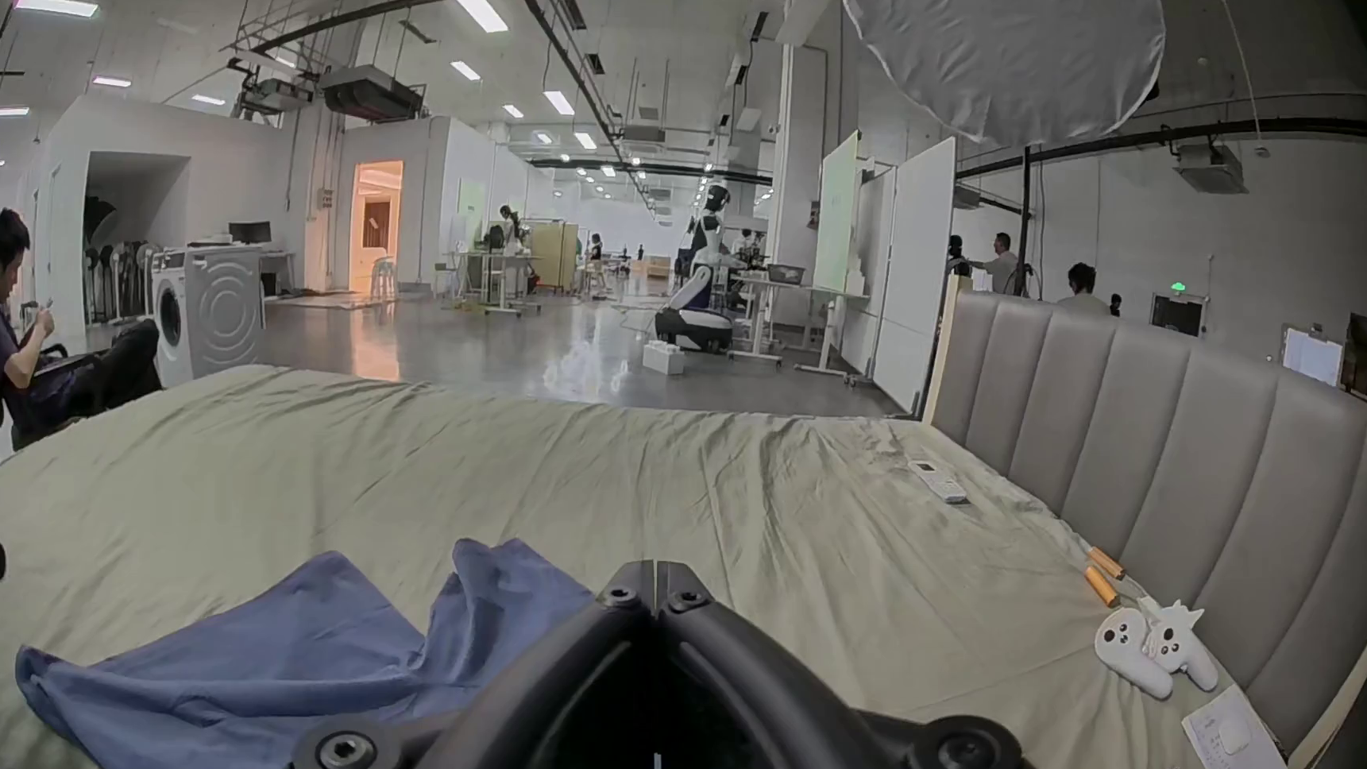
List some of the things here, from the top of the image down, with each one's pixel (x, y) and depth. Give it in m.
1. ceiling air conditioner: [366, 92]; 4.856 m
2. ceiling air conditioner: [653, 137]; 7.142 m
3. whiteboard: [840, 170]; 3.711 m
4. whiteboard: [922, 212]; 2.511 m
5. white box: [666, 358]; 3.203 m
6. white remote control: [941, 484]; 0.668 m

